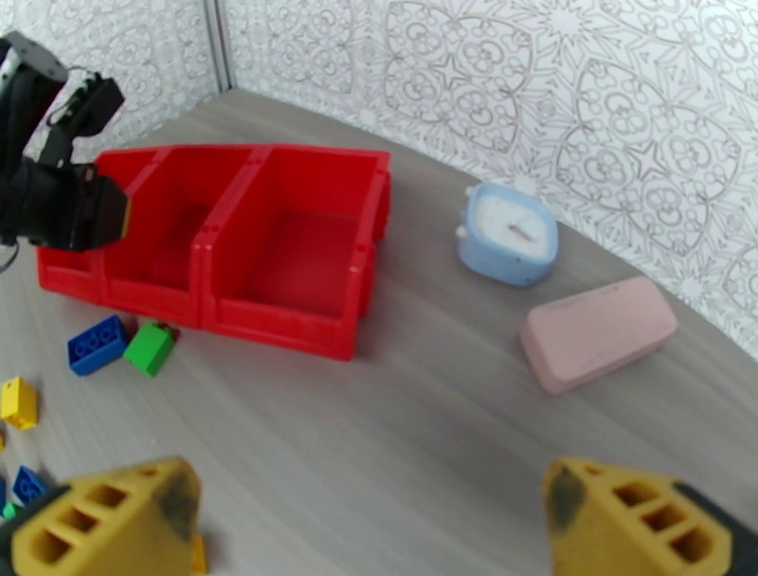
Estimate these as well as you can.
Which has fewer pixel columns between it and the image's left edge: the blue clock or the blue brick at (97, 344)?
The blue brick
Would tapping the blue clock from the right move it closer to the middle of the image?
Yes
After mirroring the image left-to-right, which would appear higher, the blue clock or the green brick at (149, 347)?
The blue clock
Which side edge of the image, right or left, would the pink case at (597, 333) reach if pushed sideways along the longest route out?
Left
Seen from the wrist camera, if a straight sideways move brings the gripper against the blue brick at (97, 344), which side of the blue brick at (97, 344), left or right, stays untouched?
Left
